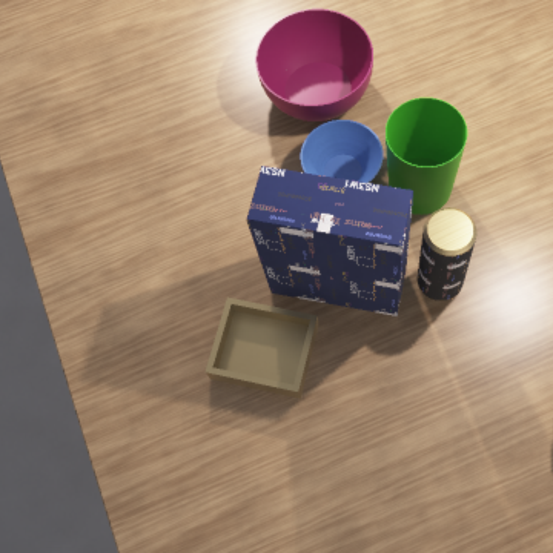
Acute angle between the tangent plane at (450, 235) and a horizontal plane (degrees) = 0 deg
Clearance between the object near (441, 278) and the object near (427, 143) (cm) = 5 centimeters
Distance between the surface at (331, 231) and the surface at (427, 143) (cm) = 26 centimeters
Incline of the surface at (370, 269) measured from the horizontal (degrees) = 90 deg
